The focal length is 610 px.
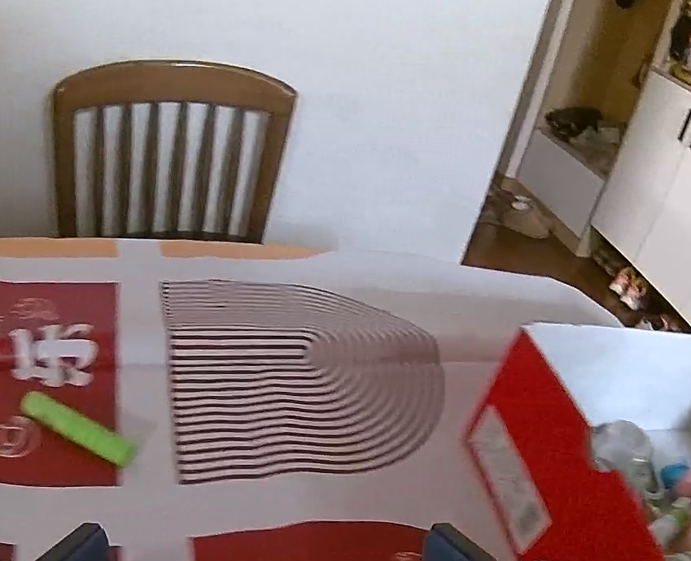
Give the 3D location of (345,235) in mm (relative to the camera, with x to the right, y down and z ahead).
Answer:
(1, -106, 1424)

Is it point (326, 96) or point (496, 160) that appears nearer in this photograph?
point (326, 96)

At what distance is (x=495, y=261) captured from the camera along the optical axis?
254.3 centimetres

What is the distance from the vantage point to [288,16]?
109.6 centimetres

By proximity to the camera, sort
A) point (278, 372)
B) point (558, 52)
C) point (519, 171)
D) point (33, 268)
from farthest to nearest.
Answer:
point (519, 171) → point (558, 52) → point (33, 268) → point (278, 372)

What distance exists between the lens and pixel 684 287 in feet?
7.155

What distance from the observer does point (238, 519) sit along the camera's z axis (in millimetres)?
336

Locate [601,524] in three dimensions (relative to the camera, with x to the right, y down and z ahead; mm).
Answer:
(146, 127, 297)

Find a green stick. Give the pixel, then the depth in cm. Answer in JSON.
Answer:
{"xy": [79, 429], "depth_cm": 34.5}

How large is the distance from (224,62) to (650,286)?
2073mm

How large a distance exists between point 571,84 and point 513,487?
121.27 inches

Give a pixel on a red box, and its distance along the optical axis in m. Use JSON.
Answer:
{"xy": [543, 464], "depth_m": 0.355}

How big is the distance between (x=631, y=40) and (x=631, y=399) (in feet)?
9.676

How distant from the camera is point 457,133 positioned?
135.6 centimetres

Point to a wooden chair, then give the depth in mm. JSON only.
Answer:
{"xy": [172, 147], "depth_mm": 1158}

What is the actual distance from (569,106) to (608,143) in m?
0.401

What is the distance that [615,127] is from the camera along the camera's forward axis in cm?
286.3

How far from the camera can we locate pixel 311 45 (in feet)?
3.759

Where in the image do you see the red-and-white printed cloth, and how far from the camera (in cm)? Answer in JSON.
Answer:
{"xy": [315, 350], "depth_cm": 47.0}

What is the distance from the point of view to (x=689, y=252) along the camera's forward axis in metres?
2.154

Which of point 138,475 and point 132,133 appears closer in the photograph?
point 138,475
